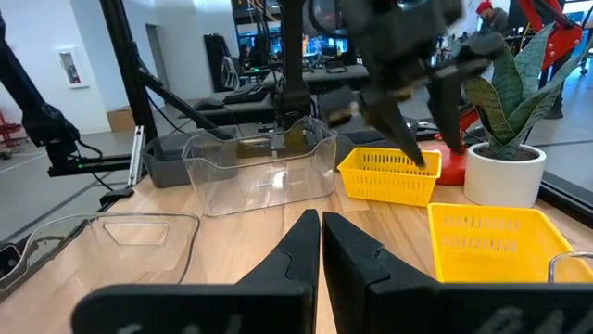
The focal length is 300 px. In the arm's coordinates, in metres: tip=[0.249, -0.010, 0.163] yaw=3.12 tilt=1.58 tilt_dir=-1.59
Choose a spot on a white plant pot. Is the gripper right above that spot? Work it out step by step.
White plant pot: pixel (505, 176)
Where the gripper would land: below the image
Error right in the image ~ 0.271 m
Error up in the image ~ 0.294 m
Image right, in the arm's axes = (cos(yaw), sin(yaw)) = (cos(3.12), sin(3.12)) = (-1.000, 0.022)
Image up, in the arm's axes = (-sin(yaw), cos(yaw)) = (-0.022, -1.000)
Move = error right * image right + error up * image up = 0.271 * (-1.000, 0.022) + 0.294 * (-0.022, -1.000) = (-0.277, -0.288) m
New position = tip + move = (0.249, -0.010) + (-0.277, -0.288) = (-0.028, -0.298) m
Length of the move = sqrt((-0.277)**2 + (-0.288)**2) = 0.400 m
Lined up (within 0.02 m)? 0.400 >= 0.02, so no
